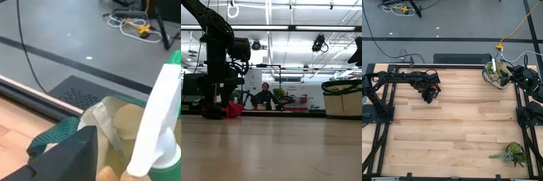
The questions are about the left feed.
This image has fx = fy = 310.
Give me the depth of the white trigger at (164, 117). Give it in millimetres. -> 186 mm
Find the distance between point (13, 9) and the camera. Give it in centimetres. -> 317.6 cm
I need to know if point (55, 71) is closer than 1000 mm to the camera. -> No
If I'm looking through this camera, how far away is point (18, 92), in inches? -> 19.1 in
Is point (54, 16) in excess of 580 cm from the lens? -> No
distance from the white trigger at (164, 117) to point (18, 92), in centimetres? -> 33.3 cm
